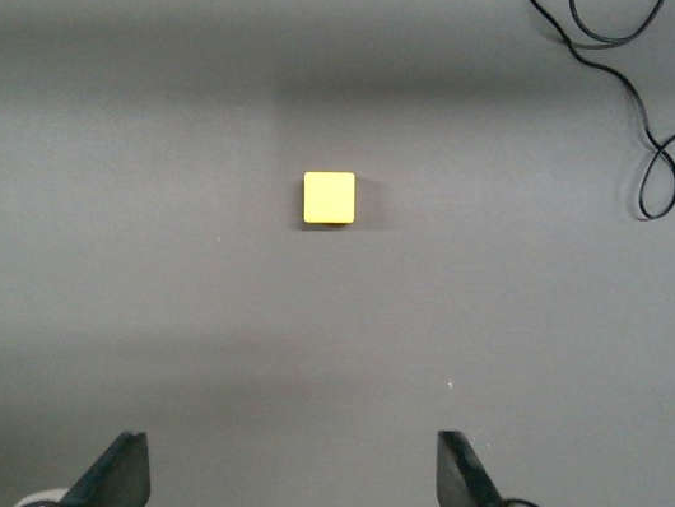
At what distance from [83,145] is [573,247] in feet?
1.823

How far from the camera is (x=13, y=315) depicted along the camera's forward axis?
57.0cm

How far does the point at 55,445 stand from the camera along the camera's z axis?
582 mm

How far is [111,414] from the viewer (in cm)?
57.6

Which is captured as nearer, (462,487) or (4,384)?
(462,487)

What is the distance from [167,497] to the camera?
1.913 feet

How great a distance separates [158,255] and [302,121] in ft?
0.729

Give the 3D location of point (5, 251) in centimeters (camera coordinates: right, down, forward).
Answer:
(-39.4, -0.2, 56.4)

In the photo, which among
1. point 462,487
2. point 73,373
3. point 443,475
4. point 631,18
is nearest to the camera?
point 462,487

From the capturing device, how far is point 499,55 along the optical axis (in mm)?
528

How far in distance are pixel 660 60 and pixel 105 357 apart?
27.12 inches

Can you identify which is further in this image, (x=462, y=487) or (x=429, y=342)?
(x=429, y=342)

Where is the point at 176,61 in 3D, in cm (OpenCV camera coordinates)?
(-17.7, -21.0, 53.9)

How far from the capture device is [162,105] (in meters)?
0.543

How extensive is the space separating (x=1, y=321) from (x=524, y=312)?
613 millimetres

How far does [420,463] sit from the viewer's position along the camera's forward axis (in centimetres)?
56.9

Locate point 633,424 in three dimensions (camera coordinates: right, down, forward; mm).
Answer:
(333, 193, 557)

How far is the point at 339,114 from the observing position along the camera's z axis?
53.8 cm

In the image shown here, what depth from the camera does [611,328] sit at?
54.8 centimetres

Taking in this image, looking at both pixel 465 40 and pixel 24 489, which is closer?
pixel 465 40

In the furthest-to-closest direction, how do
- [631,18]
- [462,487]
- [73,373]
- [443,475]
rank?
[73,373] > [631,18] > [443,475] > [462,487]

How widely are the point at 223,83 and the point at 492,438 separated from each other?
19.71 inches

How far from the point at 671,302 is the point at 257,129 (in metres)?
0.487
